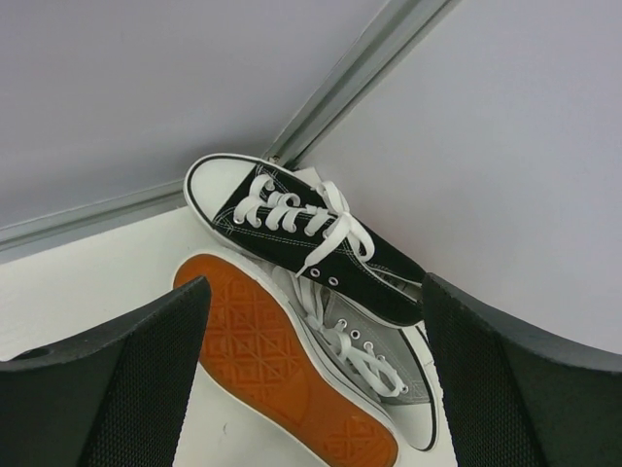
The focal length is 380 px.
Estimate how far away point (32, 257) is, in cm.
29.2
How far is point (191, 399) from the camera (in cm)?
31.0
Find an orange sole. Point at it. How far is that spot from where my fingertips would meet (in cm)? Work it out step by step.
Where the fingertips would meet: pixel (312, 282), depth: about 14.9 cm
Orange sole: pixel (254, 354), depth: about 30.9 cm
Ahead = object depth - fingertip depth = 30.9 - 14.9 = 16.0 cm
Right of the fingertips: about -4.9 cm
Down from the fingertips: about 7.8 cm
Straight-line distance = sqrt(ahead^2 + right^2 + down^2) = sqrt(16.0^2 + (-4.9)^2 + 7.8^2) = 18.5 cm
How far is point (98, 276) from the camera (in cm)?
30.6
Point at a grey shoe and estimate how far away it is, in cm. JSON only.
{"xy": [390, 365], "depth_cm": 35.9}
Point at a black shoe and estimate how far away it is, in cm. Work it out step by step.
Location: (245, 197)
Opposite edges: (292, 270), (334, 186)
Apparent span = sqrt((334 - 292)^2 + (270 - 186)^2) = 94 px
True span: about 8.3 cm
Depth = focal length * true span / apparent span = 380 * 8.3 / 94 = 33.6 cm
